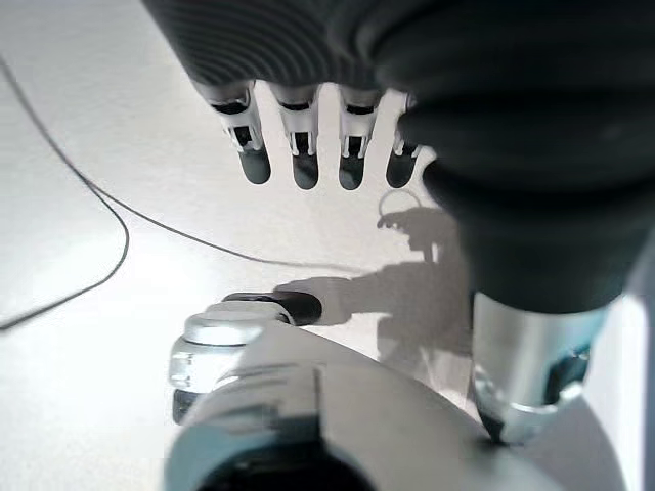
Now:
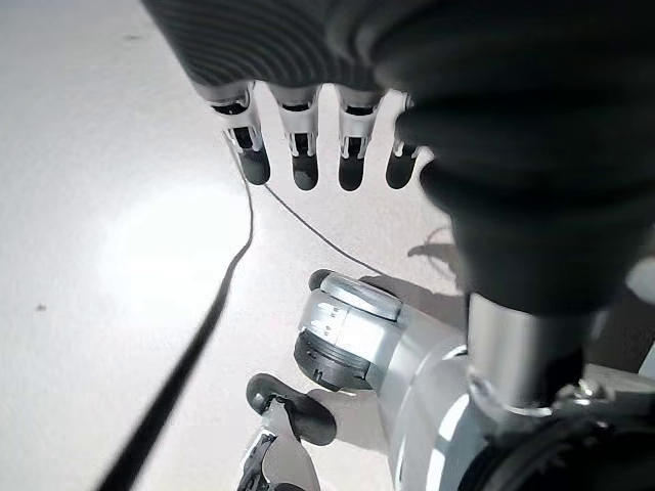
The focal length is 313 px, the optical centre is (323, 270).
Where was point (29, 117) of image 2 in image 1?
out of view
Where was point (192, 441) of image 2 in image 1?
out of view
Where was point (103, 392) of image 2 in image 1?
out of view
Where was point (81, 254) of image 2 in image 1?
out of view
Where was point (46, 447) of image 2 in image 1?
out of view
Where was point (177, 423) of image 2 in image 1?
out of view
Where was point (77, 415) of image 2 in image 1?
out of view
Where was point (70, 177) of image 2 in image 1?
out of view
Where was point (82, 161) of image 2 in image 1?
out of view
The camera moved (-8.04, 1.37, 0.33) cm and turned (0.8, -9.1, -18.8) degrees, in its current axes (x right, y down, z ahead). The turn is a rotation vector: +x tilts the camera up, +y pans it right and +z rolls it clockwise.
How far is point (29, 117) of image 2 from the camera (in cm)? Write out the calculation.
Same point in image 1: out of view, so can't triangulate
Estimated depth ≈ 63.9 cm
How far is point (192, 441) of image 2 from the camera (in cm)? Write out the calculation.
Same point in image 1: out of view, so can't triangulate
Estimated depth ≈ 63.3 cm
